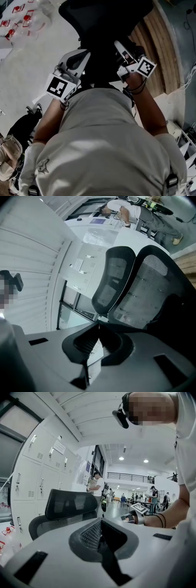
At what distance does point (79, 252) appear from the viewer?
913 millimetres

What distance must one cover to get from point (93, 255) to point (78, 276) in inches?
18.03

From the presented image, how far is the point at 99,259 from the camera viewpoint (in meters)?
0.846

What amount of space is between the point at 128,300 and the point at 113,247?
280 millimetres

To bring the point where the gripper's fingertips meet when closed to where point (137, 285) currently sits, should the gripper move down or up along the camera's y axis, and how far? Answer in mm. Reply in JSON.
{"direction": "up", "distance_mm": 96}

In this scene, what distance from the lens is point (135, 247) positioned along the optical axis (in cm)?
65.8

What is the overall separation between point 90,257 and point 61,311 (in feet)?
7.634

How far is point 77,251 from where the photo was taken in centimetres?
136.3

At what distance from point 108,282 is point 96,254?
0.801 metres

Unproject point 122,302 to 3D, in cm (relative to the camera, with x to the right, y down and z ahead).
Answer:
(15.0, 5.0, 33.4)

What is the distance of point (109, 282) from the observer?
0.302 meters

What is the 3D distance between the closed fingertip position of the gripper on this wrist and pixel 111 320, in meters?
0.343

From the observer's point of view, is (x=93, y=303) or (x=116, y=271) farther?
(x=93, y=303)

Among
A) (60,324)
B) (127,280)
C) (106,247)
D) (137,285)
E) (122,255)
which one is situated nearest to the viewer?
(122,255)

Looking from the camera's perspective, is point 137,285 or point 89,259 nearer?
point 137,285

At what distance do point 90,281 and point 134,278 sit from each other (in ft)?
2.430

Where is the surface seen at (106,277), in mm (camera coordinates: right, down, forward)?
(48, -92, 317)

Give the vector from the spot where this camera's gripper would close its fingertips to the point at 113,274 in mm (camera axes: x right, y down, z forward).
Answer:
(80, -152, 170)

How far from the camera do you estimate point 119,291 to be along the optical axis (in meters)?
0.275

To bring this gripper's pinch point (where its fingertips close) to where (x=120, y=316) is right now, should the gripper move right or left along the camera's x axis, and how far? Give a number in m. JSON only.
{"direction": "right", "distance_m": 0.159}

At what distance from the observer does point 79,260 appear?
0.925m

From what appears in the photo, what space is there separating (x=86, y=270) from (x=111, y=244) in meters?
0.666

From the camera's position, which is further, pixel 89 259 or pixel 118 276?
pixel 89 259

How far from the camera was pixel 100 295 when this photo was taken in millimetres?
353

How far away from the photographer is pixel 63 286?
1.905 m

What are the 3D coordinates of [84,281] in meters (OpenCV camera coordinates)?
(-0.229, -0.215, 0.947)

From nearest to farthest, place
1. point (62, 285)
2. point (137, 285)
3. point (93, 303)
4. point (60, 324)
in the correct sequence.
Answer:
point (137, 285), point (93, 303), point (62, 285), point (60, 324)
